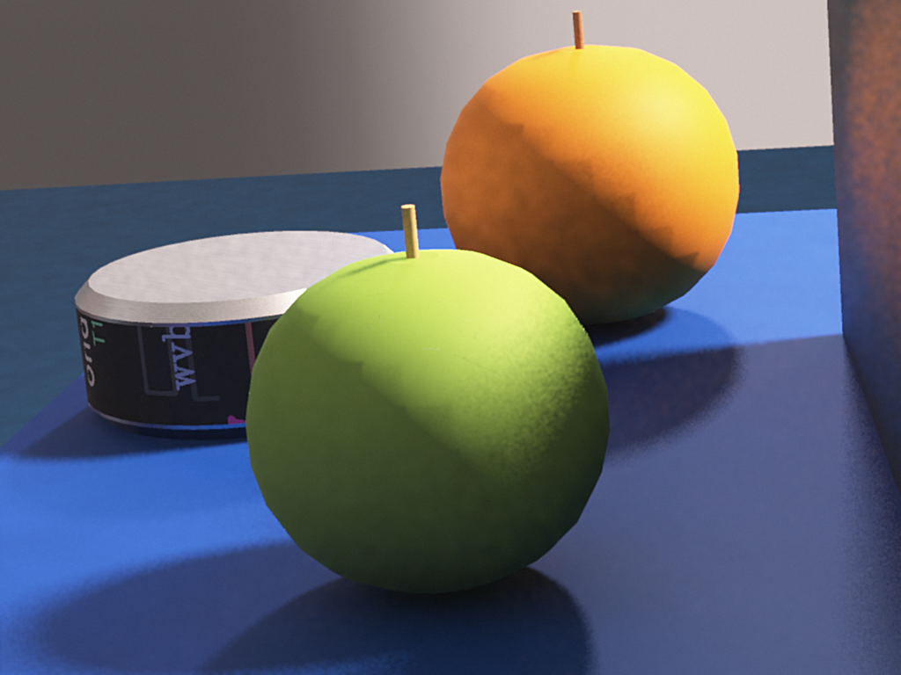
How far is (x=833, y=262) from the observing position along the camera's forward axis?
715 mm

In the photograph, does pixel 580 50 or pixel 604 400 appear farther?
pixel 580 50

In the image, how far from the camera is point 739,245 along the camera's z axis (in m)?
0.746

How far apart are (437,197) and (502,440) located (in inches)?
169.29

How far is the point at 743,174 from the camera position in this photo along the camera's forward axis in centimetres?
469.2

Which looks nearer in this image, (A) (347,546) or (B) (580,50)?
(A) (347,546)

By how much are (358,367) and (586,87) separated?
209 millimetres

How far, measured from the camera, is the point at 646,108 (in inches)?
24.91

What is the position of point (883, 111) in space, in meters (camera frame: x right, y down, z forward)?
(0.088, -0.046, 0.488)

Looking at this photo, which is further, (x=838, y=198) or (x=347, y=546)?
(x=838, y=198)

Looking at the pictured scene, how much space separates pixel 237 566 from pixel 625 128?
0.611 feet

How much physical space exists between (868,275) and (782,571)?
10.3 centimetres

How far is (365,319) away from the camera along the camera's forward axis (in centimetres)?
45.0

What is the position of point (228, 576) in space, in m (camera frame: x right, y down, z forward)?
(-0.046, 0.049, 0.496)

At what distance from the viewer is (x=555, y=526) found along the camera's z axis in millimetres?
461

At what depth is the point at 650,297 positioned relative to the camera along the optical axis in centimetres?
64.7

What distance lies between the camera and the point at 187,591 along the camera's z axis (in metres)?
0.490

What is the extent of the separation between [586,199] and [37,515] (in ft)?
0.558

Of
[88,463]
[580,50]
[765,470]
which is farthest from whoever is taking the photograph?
[580,50]

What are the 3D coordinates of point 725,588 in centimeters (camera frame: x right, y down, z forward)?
(5.3, 4.9, 46.5)

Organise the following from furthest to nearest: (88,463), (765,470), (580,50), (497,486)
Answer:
(580,50) → (88,463) → (765,470) → (497,486)

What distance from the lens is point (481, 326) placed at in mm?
449

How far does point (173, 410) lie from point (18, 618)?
0.114 meters
